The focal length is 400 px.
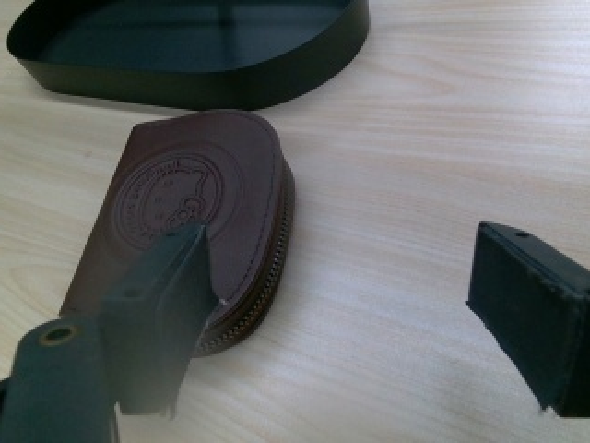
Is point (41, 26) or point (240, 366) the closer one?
point (240, 366)

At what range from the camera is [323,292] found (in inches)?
6.47

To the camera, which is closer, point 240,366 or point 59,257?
point 240,366

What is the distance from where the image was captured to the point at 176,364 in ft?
0.245

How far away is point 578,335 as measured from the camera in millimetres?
65

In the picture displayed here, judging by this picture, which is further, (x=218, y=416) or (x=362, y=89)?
(x=362, y=89)

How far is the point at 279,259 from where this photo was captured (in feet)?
0.537

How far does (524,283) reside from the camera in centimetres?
7.7

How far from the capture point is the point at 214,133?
0.605 feet

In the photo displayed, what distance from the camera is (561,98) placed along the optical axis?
0.188 m

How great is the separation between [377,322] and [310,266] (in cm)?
3.7

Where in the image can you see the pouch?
[192,216]

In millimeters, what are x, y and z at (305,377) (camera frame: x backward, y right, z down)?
(-147, 4, 57)

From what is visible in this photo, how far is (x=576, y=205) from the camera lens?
15.7 centimetres

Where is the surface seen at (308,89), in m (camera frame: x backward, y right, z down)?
(-0.236, 0.008, -0.078)

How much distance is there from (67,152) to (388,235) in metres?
0.215

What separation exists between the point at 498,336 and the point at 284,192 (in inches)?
4.12

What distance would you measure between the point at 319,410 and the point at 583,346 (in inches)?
3.76
